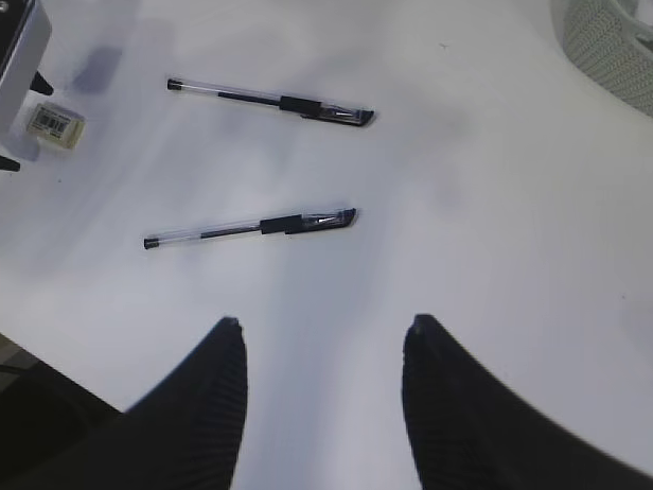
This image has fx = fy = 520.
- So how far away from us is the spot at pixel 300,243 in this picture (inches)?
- approx. 14.7 in
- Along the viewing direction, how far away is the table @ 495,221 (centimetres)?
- approx. 37.0 cm
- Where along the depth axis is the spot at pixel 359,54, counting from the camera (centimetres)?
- approx. 37.8 cm
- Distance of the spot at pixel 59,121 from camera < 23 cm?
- no
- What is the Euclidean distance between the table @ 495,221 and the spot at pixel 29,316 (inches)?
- approx. 13.3 in
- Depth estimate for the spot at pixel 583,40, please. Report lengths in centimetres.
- approx. 33.8 cm
